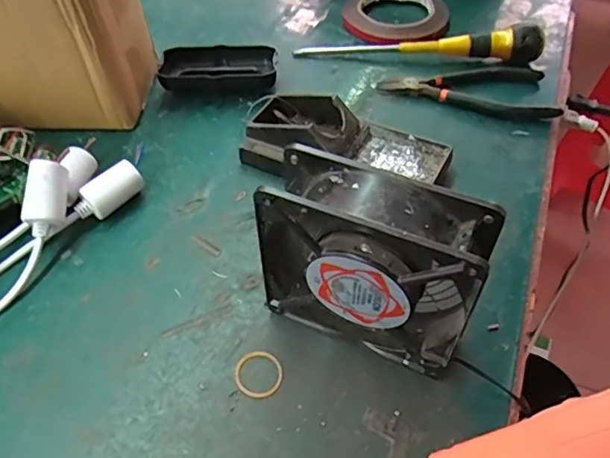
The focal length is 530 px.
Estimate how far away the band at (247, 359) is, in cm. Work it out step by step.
Opposite edges: (234, 375), (283, 375)
Real size across the line of sight: about 3.1 cm
Size in the image = 283 - 234 = 49 px
Distance = focal length * real size / size in the image = 530 * 3.1 / 49 = 33.5 cm
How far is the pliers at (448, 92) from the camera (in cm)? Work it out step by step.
Opposite edges: (375, 88), (562, 109)
Real size across the line of sight: about 17.4 cm
Size in the image = sqrt((562 - 375)^2 + (109 - 88)^2) = 188 px
Distance = focal length * real size / size in the image = 530 * 17.4 / 188 = 49.1 cm
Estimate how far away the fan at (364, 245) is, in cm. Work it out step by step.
Opposite edges: (254, 200), (487, 277)
Real size across the line of sight: about 14.1 cm
Size in the image = sqrt((487 - 254)^2 + (277 - 200)^2) = 245 px
Distance = focal length * real size / size in the image = 530 * 14.1 / 245 = 30.5 cm
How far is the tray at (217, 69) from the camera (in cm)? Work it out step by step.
Opposite edges: (158, 70), (276, 71)
Real size across the line of sight: about 11.4 cm
Size in the image = sqrt((276 - 158)^2 + (71 - 70)^2) = 118 px
Distance = focal length * real size / size in the image = 530 * 11.4 / 118 = 51.2 cm
